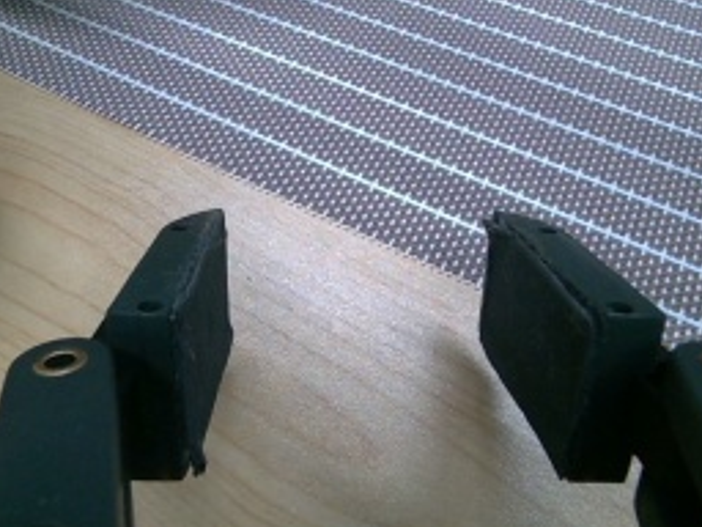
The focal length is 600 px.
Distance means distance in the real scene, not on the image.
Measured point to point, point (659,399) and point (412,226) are 6.6 cm apart.
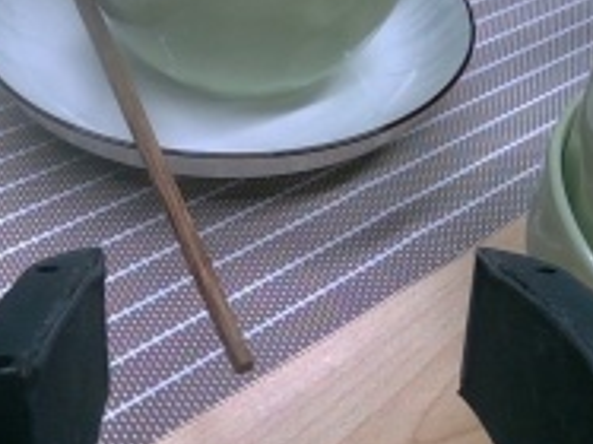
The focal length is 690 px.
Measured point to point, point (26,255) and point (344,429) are 10.5 cm apart.
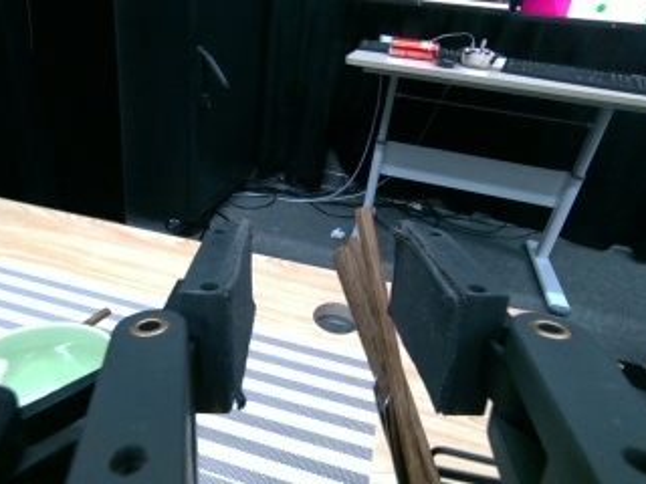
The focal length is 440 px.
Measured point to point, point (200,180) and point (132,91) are 39.4 cm apart.
